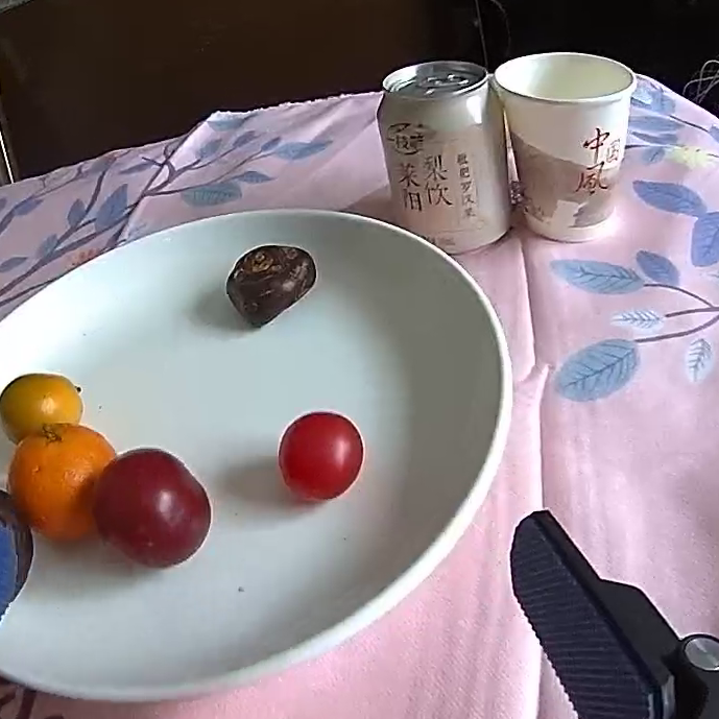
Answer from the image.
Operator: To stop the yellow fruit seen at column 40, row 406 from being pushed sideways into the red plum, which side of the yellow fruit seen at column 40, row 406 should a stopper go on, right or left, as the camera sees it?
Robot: right
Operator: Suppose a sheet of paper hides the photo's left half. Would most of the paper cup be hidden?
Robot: no
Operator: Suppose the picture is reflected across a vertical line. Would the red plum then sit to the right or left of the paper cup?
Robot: right
